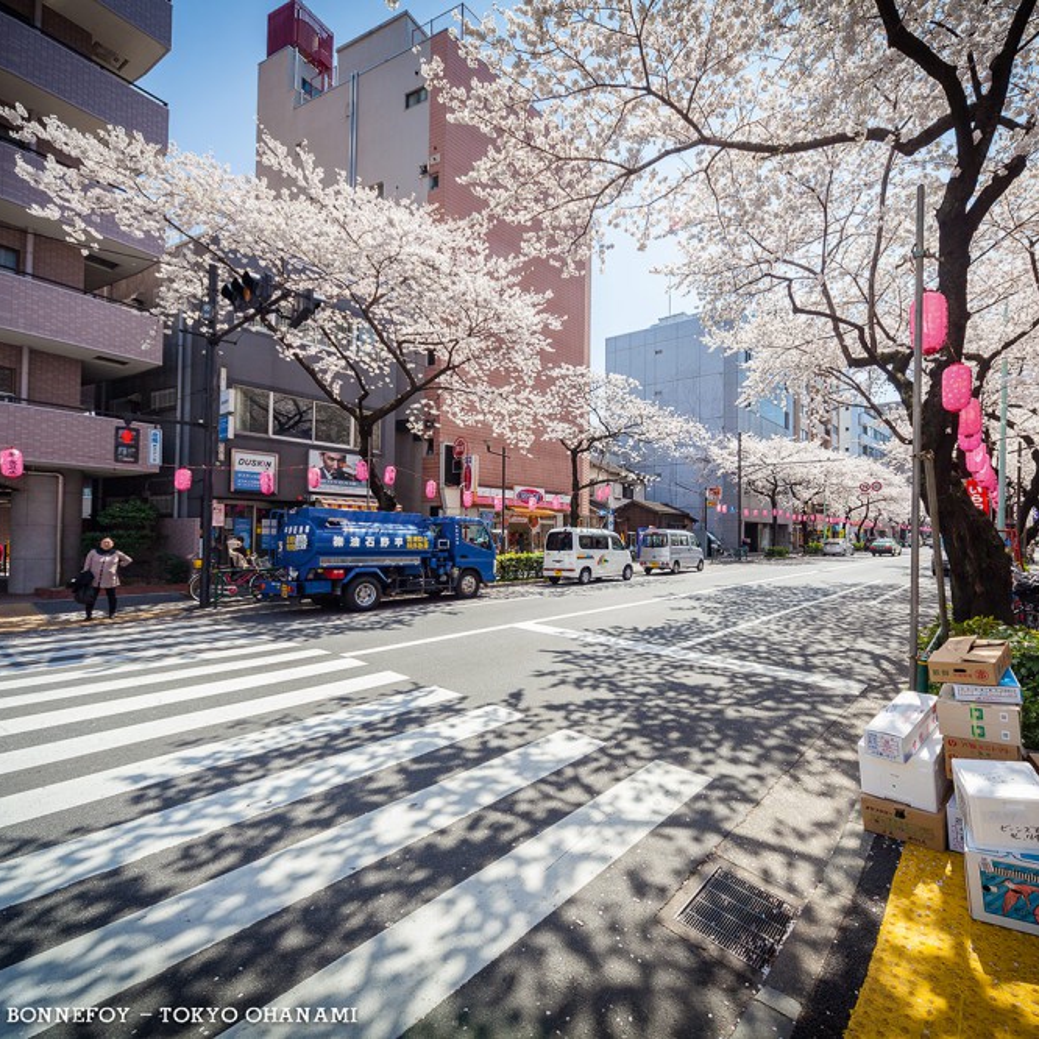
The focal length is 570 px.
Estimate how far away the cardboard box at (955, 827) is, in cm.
331.4
